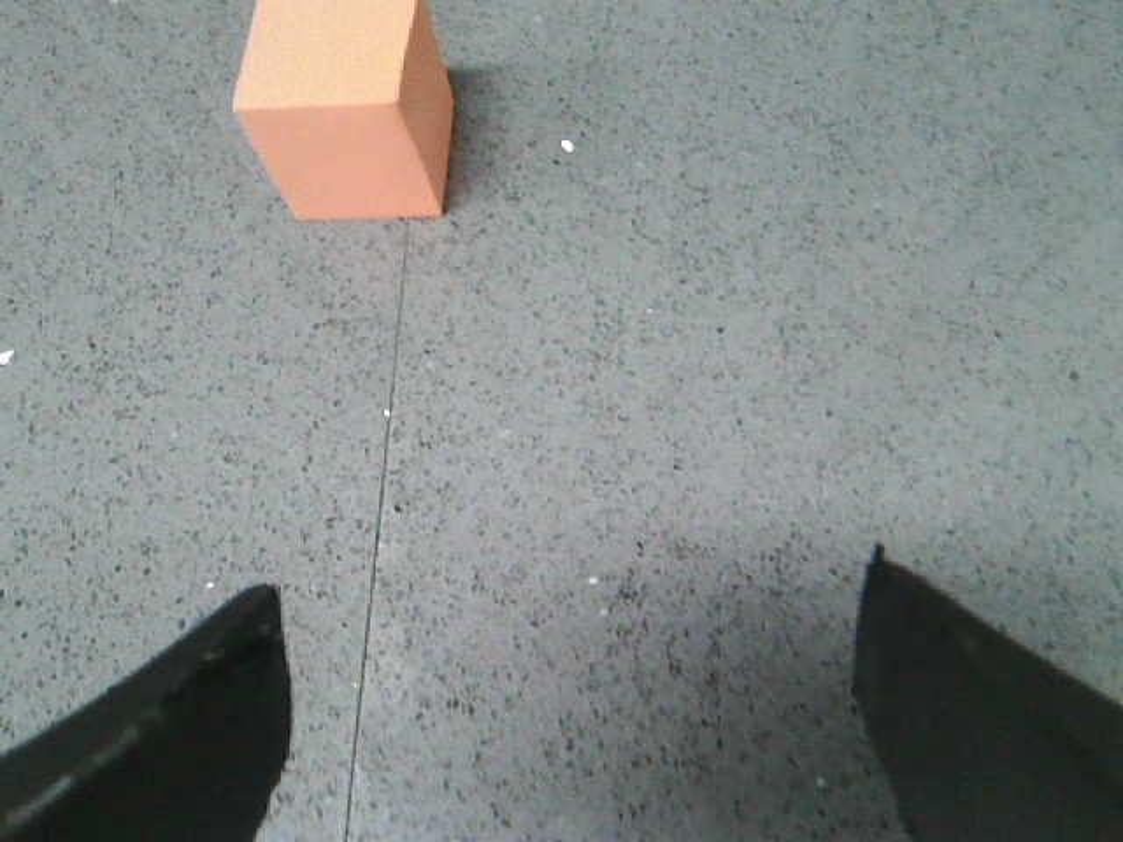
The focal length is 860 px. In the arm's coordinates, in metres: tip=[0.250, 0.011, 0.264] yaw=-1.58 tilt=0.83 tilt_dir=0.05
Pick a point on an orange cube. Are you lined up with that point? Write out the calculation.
Orange cube: pixel (344, 92)
Where the gripper would land if lowered straight down: (615, 748)
Gap right in the image ≈ -0.082 m
Gap up in the image ≈ 0.205 m
Image right, in the arm's axes = (cos(yaw), sin(yaw)) = (cos(-1.58), sin(-1.58)) = (-0.009, -1.000)
Image up, in the arm's axes = (-sin(yaw), cos(yaw)) = (1.000, -0.009)
Move = gap right * image right + gap up * image up = -0.082 * (-0.009, -1.000) + 0.205 * (1.000, -0.009) = (0.206, 0.080) m
Target = tip + move = (0.250, 0.011) + (0.206, 0.080) = (0.456, 0.091) m
Length of the move = sqrt(0.206^2 + 0.080^2) = 0.221 m
Lined up (within 0.02 m)? 0.221 >= 0.02, so no
